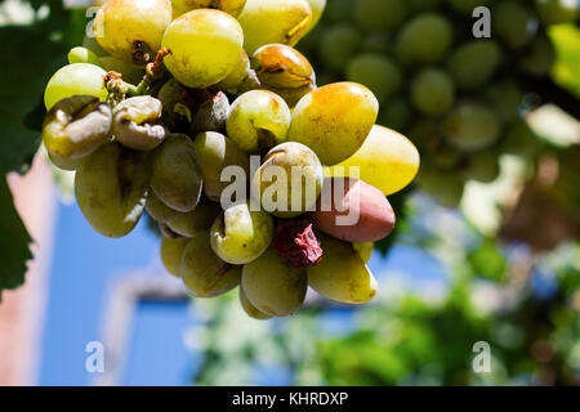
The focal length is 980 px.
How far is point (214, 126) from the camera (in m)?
0.27
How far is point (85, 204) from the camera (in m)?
0.26
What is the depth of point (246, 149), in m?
0.28
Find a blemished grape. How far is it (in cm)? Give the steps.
Location: (112, 189)
Edge pixels: (112, 143), (112, 237)
Size in the image = 237 − 143 = 94 px
Physical size ≈ 2.5 cm
Depth = focal length × physical size ÷ size in the image = 980 × 2.5 ÷ 94 = 26.1 cm
